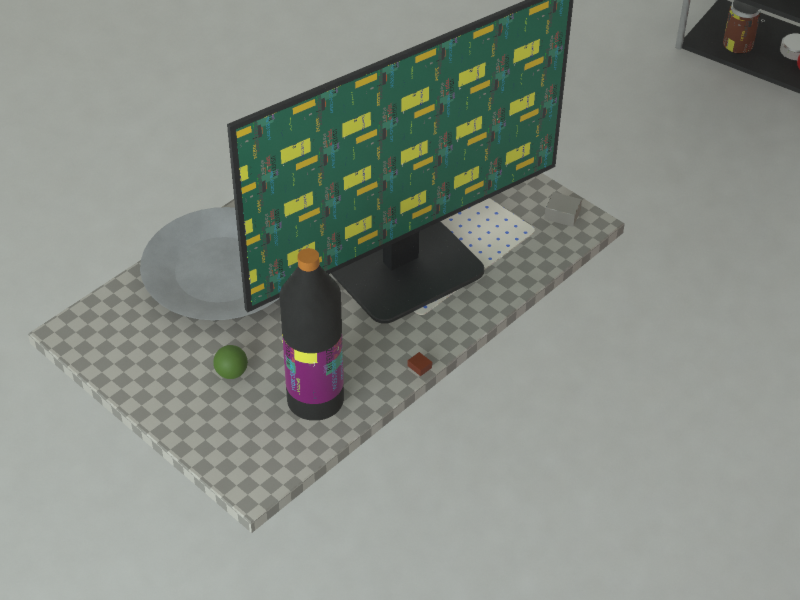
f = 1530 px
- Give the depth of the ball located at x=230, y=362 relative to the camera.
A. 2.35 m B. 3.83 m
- A.
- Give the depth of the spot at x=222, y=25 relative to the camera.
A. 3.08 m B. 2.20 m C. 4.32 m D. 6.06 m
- C.
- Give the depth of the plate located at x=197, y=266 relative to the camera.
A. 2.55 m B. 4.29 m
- A.
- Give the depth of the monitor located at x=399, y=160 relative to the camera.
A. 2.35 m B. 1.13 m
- A.
